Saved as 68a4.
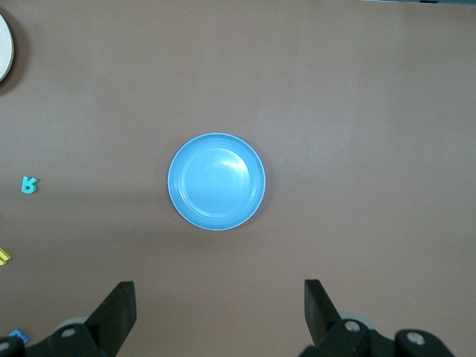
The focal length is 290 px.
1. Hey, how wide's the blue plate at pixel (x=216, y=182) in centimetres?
19.9 centimetres
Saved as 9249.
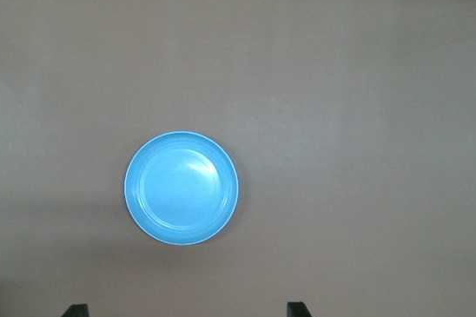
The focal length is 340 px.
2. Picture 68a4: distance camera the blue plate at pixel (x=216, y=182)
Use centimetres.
59.9 centimetres
